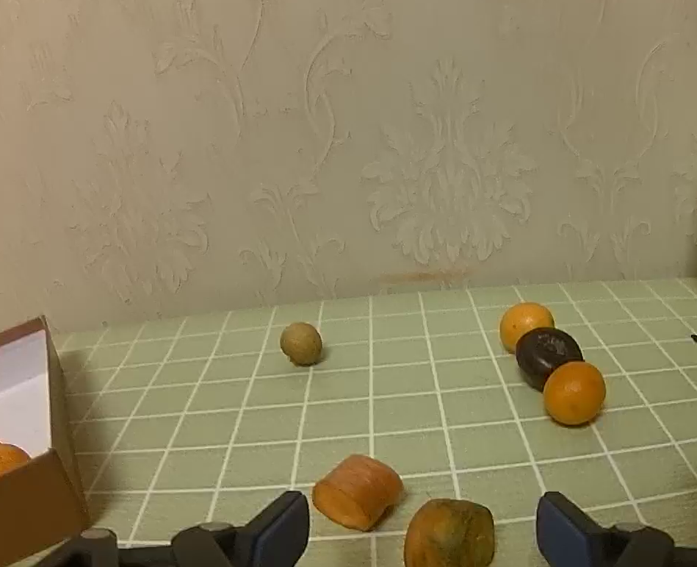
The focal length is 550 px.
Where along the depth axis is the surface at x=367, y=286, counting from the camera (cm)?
About 45.8 cm.
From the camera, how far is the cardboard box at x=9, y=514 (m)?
I'd estimate 0.199 m.
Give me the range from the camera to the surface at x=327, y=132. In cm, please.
Roughly 41.7 cm from the viewpoint.
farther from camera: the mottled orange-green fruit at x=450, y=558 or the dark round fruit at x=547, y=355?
The dark round fruit, I'd say.
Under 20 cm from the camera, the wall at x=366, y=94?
no
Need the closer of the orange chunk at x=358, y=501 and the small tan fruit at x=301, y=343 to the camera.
The orange chunk is closer.
